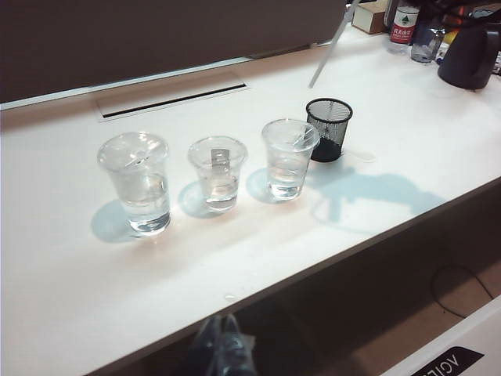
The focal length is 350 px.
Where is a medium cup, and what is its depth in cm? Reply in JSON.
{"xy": [288, 157], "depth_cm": 58.2}
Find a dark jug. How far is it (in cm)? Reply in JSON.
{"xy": [470, 54], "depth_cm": 94.4}
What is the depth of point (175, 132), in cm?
80.1
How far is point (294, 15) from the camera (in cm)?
105.8
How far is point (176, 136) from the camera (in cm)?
79.1
